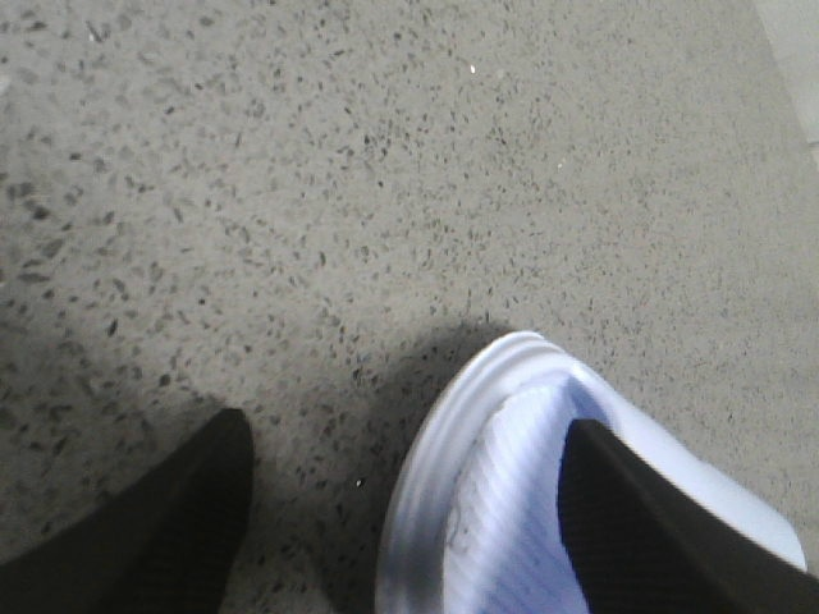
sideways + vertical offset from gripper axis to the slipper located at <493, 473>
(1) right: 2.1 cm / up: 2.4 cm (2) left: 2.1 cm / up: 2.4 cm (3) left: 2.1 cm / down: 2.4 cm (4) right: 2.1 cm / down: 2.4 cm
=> 4
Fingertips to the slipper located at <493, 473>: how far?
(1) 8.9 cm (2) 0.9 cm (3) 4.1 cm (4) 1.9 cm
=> 3
